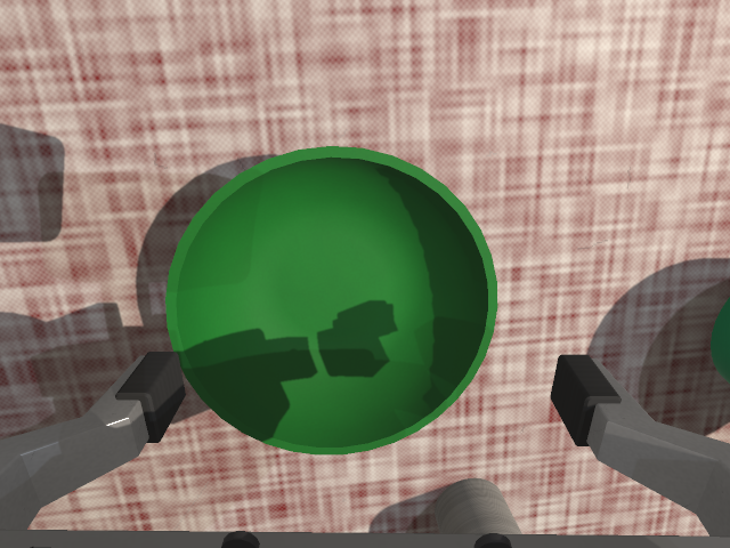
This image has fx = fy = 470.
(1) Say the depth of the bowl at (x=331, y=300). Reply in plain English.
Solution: The depth at the bowl at (x=331, y=300) is 17 cm.
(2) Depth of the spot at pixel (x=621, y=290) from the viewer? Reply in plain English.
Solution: The z-distance from the camera to the spot at pixel (x=621, y=290) is 19 cm.
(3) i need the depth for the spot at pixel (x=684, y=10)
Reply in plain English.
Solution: The picture puts the spot at pixel (x=684, y=10) at a depth of 16 cm.
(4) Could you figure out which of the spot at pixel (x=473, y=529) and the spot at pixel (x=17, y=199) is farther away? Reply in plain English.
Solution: Depth comparison of the spot at pixel (x=473, y=529) and the spot at pixel (x=17, y=199): the farther is the spot at pixel (x=473, y=529).
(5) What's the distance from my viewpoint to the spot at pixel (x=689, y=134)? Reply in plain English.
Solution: The picture puts the spot at pixel (x=689, y=134) at a depth of 17 cm.
